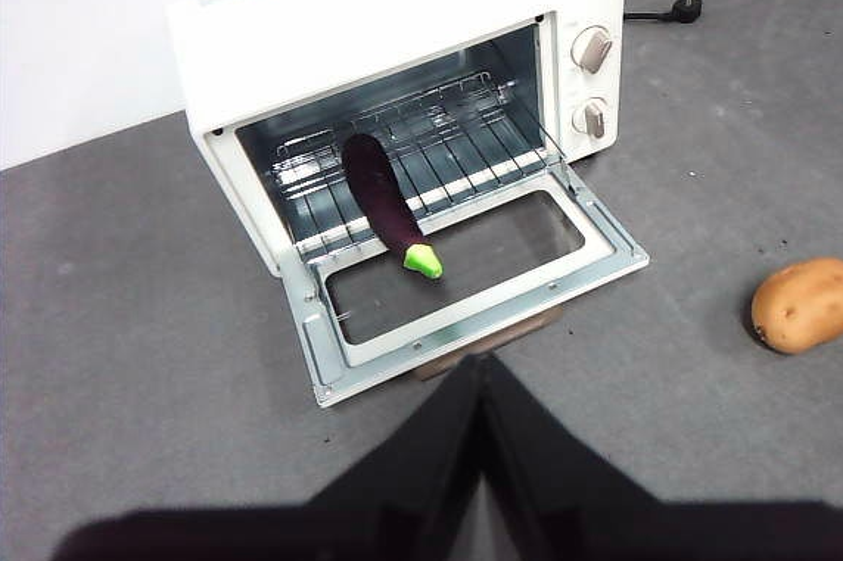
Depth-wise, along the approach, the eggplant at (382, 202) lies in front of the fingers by 40.7 cm.
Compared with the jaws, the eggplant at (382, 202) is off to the left.
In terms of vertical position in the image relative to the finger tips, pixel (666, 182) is further up.
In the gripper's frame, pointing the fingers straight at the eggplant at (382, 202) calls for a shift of 8.0 cm to the left and 9.0 cm down.
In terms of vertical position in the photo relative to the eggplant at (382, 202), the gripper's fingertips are further down.
